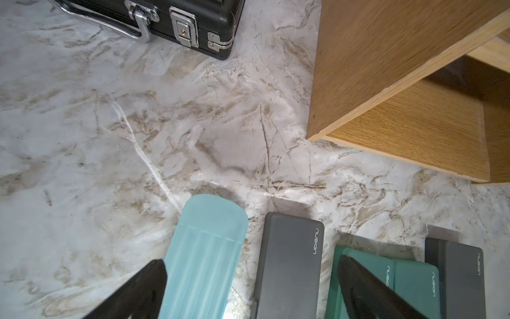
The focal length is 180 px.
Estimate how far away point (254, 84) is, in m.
0.250
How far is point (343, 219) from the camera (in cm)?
24.6
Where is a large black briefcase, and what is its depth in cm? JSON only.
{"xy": [197, 23], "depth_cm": 19.6}
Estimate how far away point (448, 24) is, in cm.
10.2
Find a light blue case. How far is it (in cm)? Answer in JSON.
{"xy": [206, 245], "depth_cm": 19.3}
